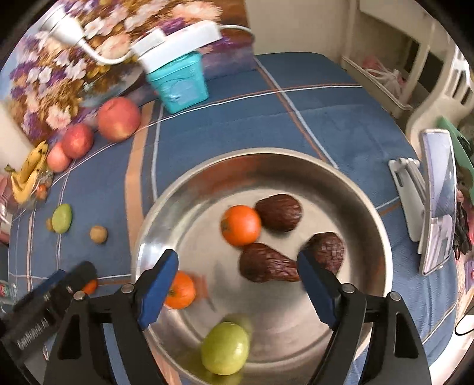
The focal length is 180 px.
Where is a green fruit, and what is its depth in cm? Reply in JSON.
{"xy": [226, 346], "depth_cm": 10.8}
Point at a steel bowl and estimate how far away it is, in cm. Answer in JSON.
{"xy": [290, 338], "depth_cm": 12.9}
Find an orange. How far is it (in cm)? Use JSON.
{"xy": [240, 224], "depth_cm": 14.3}
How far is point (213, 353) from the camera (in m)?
0.105
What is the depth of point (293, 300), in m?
0.144
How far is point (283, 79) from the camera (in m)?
0.258
